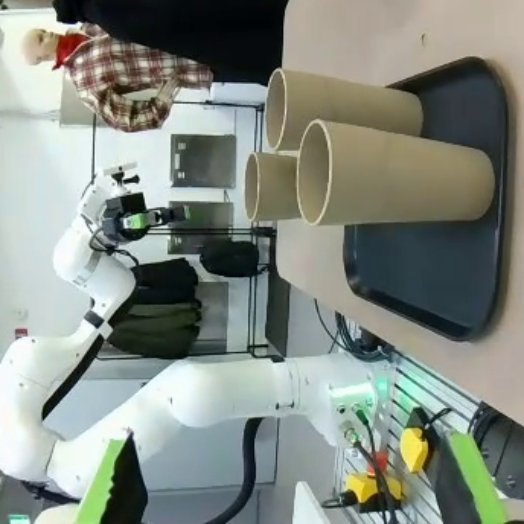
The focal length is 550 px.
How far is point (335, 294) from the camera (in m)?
0.83
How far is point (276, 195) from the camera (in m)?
0.64
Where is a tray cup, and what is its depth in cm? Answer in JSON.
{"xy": [358, 174], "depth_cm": 40.4}
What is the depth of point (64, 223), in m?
4.14
